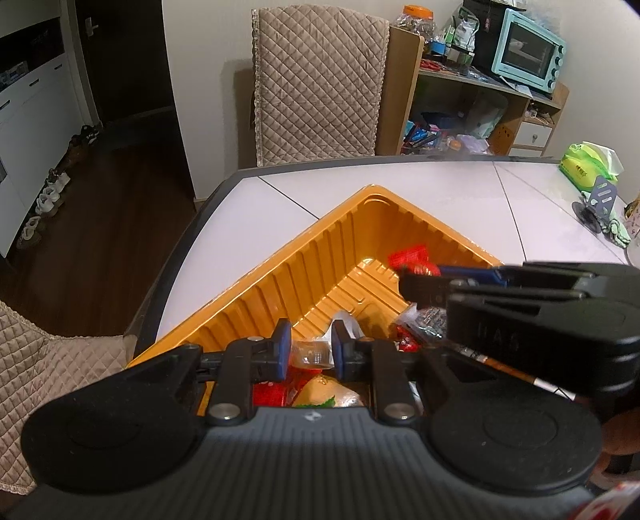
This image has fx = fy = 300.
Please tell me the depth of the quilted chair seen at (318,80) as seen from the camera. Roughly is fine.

approximately 842 mm

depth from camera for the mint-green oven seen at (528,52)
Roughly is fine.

approximately 784 mm

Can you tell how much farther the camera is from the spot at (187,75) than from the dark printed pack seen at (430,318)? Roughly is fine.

approximately 687 mm

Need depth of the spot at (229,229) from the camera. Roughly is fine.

approximately 327 mm

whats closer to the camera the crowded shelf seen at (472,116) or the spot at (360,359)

the spot at (360,359)

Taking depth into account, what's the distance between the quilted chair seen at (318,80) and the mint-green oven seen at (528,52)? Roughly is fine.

approximately 941 mm

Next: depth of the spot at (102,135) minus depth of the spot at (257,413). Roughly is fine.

approximately 1945 mm

